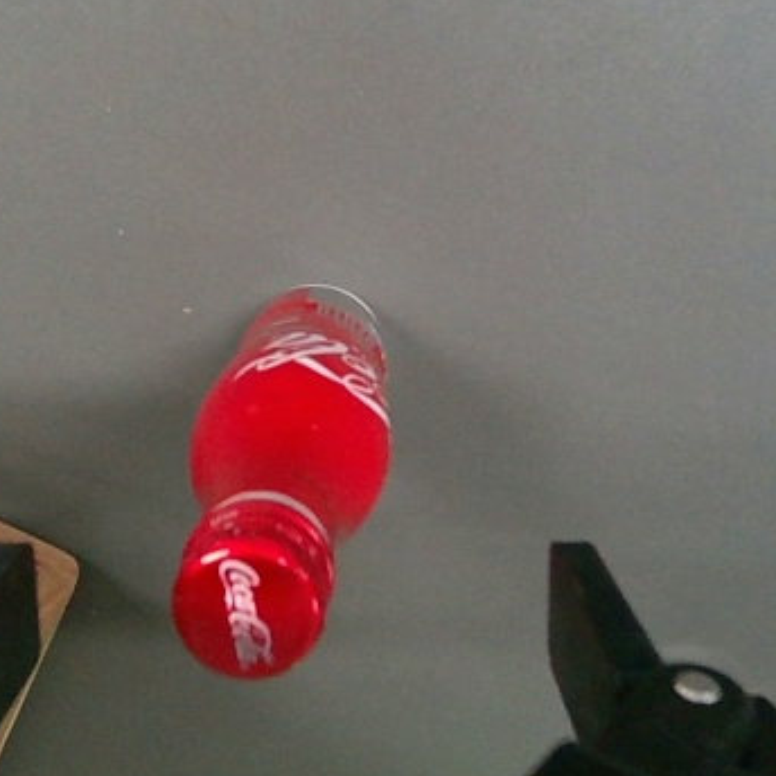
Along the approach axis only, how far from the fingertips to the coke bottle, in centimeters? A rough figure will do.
6
